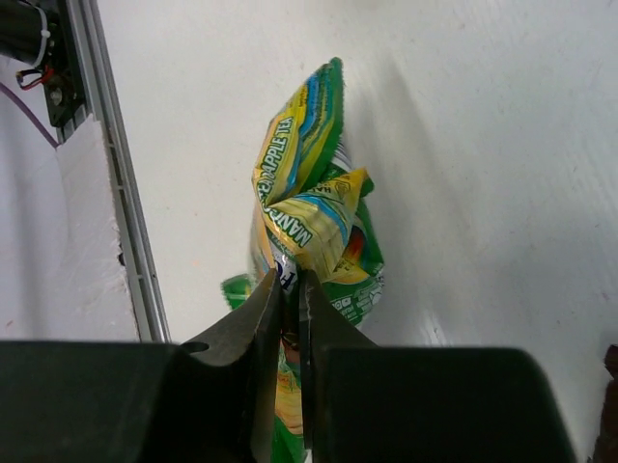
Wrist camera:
Looking at point (194, 287) and point (531, 31), what sits nearer the lens is point (531, 31).
Measured in 3D, the distance from point (253, 348) to point (286, 347) is 0.07 metres.
In camera coordinates, point (253, 348) has a depth of 0.08 metres.
From where the picture was taken, point (515, 131) is about 0.17 metres away.
From the camera's viewpoint, the farther of point (286, 347) and point (374, 165) is point (374, 165).
Point (531, 31) and point (540, 186) are 0.07 metres apart.
